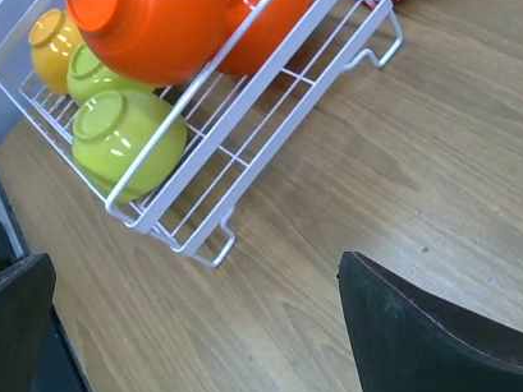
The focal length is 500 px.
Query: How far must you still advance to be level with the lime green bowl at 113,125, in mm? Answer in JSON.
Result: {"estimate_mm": 236}
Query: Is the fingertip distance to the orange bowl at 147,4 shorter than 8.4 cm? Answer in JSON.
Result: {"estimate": false}
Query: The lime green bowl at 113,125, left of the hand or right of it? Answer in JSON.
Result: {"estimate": "left"}
